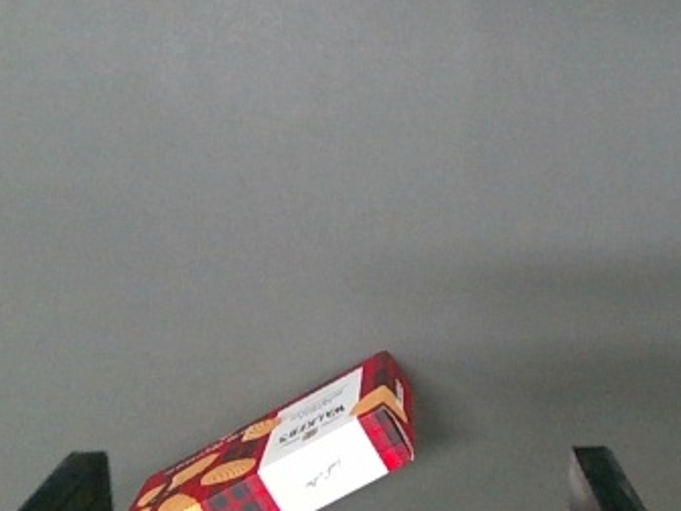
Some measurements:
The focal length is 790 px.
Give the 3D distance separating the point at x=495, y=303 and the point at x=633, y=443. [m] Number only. 0.156
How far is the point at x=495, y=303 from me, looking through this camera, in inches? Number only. 22.4
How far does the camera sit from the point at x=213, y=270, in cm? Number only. 57.9
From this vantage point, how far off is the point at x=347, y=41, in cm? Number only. 53.5
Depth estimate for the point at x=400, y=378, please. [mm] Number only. 569
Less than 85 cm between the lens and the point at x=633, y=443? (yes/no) yes
